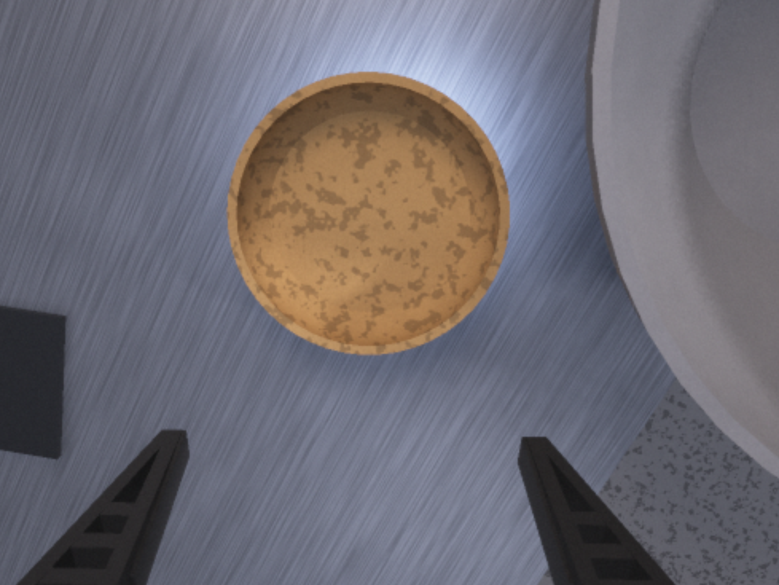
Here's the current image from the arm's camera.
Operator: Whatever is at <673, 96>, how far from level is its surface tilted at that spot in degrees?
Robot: 48 deg.
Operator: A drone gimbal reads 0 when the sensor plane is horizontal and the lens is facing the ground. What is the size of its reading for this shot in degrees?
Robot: 13 deg.
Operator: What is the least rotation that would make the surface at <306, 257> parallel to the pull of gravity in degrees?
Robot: 90 deg.
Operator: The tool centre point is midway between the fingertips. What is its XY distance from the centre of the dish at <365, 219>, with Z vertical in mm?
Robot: 43 mm.
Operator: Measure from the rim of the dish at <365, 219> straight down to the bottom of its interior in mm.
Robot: 11 mm.
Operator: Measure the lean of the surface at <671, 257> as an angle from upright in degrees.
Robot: 33 deg.
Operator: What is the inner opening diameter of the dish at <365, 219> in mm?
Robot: 66 mm.
